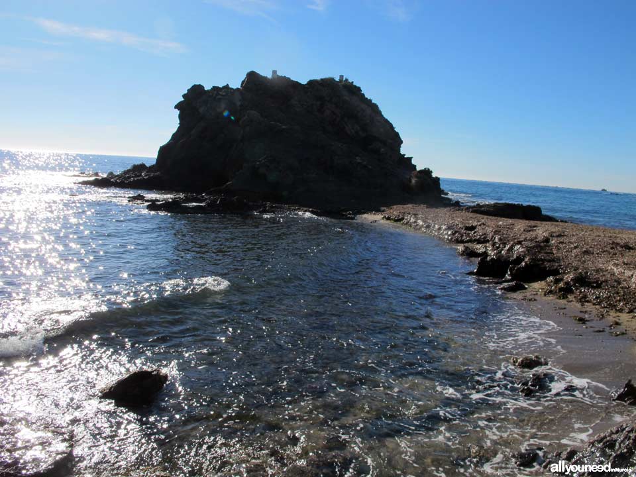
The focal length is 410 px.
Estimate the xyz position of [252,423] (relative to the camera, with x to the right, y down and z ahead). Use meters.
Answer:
(-1.12, 3.18, 7.02)

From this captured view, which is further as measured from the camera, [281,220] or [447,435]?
[281,220]

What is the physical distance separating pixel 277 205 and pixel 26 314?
33.0m

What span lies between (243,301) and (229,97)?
48.3m

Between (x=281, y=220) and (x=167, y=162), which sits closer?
(x=281, y=220)

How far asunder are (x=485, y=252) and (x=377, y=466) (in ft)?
63.4

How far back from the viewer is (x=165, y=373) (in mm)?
8531

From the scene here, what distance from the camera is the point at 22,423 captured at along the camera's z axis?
686cm

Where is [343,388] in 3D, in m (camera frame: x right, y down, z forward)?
(0.52, 3.04, 8.25)

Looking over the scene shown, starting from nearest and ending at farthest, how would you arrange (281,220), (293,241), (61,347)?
(61,347), (293,241), (281,220)

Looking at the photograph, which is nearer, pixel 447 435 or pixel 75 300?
pixel 447 435

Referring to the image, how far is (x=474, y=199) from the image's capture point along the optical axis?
7706 centimetres

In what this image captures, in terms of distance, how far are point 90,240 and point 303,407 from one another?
2255cm

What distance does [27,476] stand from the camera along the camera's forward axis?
5680 millimetres

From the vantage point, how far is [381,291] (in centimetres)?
1572

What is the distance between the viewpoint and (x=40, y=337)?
10.3 meters

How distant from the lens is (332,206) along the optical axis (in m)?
45.1

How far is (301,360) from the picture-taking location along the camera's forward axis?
9.54m

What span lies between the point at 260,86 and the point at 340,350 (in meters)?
57.1

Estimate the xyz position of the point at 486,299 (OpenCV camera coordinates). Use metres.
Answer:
(6.23, 2.26, 15.05)

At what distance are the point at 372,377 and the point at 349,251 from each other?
49.7 ft

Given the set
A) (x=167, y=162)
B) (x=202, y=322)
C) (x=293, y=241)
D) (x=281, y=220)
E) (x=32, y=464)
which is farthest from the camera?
(x=167, y=162)

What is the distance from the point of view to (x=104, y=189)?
5978 cm
